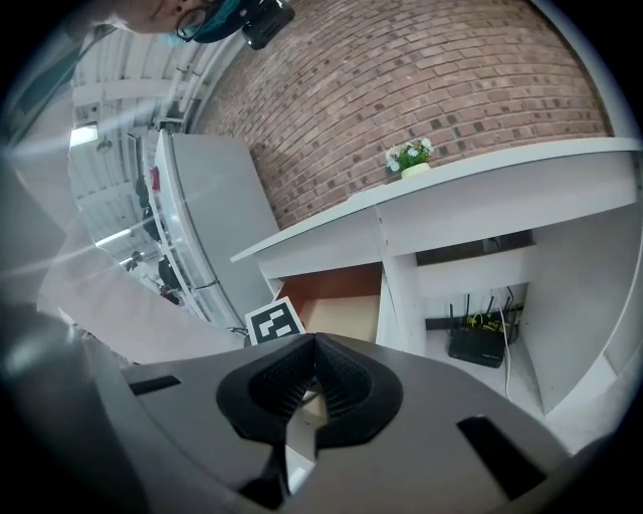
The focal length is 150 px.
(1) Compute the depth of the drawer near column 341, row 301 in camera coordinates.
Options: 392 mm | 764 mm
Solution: 392 mm
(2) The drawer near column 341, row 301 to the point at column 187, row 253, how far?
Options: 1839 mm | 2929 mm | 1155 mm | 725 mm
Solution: 725 mm
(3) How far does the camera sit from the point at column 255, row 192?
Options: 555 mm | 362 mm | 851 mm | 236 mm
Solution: 851 mm
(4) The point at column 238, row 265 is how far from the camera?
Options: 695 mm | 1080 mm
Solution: 695 mm
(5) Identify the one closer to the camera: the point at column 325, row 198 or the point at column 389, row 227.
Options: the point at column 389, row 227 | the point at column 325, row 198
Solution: the point at column 389, row 227
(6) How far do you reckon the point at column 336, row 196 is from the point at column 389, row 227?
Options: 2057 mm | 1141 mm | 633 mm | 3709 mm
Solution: 633 mm
